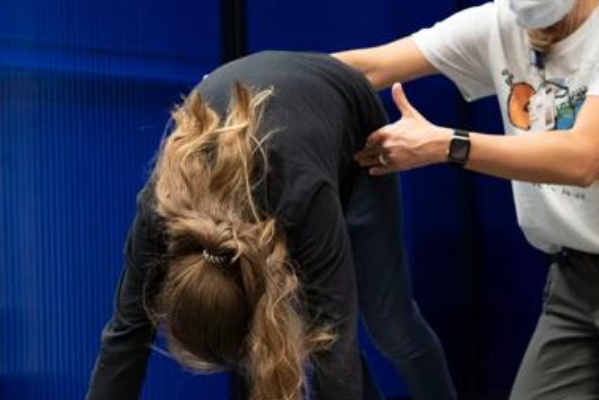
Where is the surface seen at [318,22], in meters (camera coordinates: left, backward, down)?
(-0.06, -4.13, -0.56)

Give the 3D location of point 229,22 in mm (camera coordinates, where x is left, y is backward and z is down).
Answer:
(214, -4100, -549)

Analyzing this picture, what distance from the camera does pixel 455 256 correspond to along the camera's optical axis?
14.1 feet

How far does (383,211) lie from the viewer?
7.17 feet

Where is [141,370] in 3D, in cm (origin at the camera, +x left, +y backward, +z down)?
(21, -174, 23)

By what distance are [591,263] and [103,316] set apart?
1954 mm

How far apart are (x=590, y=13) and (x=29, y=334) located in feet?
7.16

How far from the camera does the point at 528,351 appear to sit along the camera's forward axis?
247cm

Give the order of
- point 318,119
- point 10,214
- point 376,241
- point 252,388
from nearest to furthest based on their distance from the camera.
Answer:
point 252,388, point 318,119, point 376,241, point 10,214

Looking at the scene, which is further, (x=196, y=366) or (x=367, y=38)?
(x=367, y=38)

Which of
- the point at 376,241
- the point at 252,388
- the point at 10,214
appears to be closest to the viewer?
the point at 252,388

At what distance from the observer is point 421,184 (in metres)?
4.25

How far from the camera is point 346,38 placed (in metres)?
4.16

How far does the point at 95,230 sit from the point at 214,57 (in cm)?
65

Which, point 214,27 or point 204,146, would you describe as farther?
point 214,27

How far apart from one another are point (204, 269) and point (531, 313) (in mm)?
2728

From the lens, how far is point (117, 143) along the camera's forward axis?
3965mm

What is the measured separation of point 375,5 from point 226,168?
2.71 metres

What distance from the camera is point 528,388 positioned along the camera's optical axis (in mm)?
2383

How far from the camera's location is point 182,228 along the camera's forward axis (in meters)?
1.53

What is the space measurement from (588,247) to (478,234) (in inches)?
80.0

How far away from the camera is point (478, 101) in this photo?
4.28m

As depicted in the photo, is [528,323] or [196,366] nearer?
[196,366]
